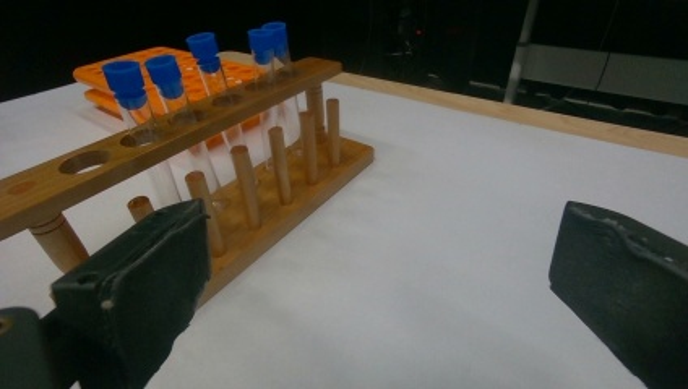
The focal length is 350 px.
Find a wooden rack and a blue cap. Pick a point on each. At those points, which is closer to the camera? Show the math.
Wooden rack: at (268, 206), depth ≈ 25.2 cm
Blue cap: at (161, 65), depth ≈ 17.8 cm
Comparison: 17.8 < 25.2
Closer: blue cap
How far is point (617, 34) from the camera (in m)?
1.529
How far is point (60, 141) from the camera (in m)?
0.378
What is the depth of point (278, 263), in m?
0.229
